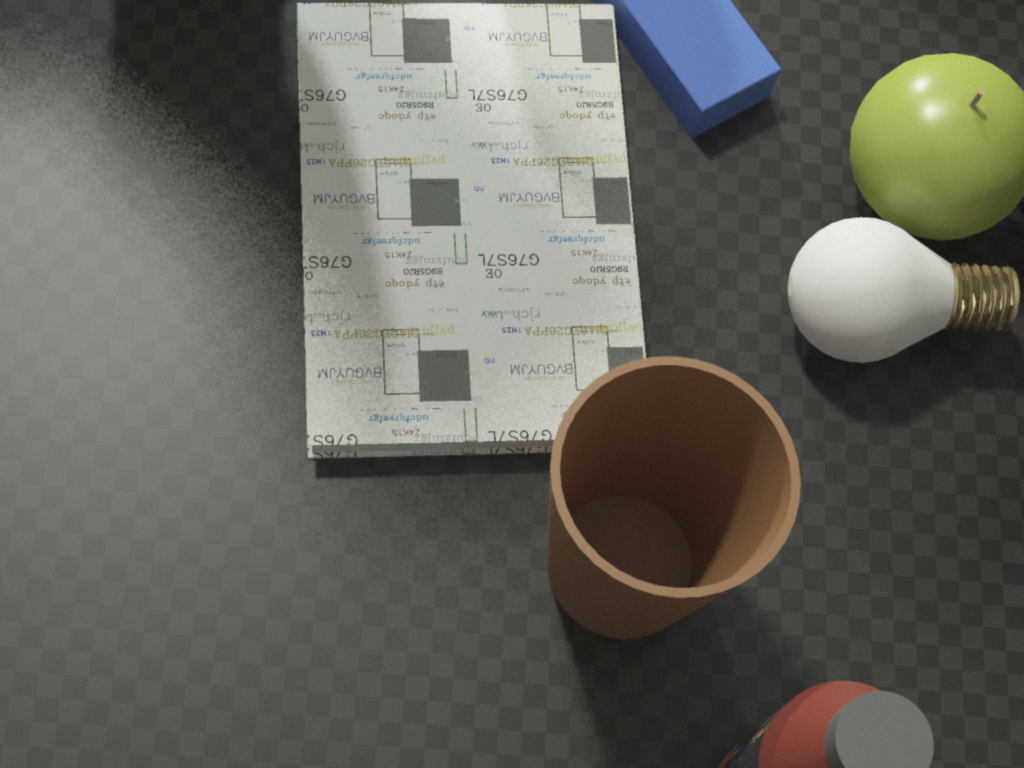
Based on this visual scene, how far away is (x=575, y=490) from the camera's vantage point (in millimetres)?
680

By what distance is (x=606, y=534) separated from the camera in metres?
0.702

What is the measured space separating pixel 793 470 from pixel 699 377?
1.73 inches

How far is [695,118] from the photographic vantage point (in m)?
0.758

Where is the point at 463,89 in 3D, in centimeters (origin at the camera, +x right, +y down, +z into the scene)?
(-1.9, -11.8, 75.1)

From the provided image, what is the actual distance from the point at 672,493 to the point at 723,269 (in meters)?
0.106

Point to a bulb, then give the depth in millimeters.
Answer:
(889, 291), 696 millimeters

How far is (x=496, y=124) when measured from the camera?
747 millimetres

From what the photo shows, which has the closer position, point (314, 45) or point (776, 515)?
point (776, 515)

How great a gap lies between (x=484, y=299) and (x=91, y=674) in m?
0.201

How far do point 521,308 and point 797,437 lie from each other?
0.118 metres

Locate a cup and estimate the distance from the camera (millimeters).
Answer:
(665, 494), 698 millimeters

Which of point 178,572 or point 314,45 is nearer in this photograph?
point 178,572

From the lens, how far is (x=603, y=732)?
0.680m

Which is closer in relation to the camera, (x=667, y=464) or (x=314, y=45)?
(x=667, y=464)

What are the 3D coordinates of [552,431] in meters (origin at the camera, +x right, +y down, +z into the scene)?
(0.015, 0.018, 0.703)

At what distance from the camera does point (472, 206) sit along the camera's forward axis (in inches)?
28.84

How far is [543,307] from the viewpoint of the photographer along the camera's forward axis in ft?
2.364

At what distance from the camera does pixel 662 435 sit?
0.662 meters
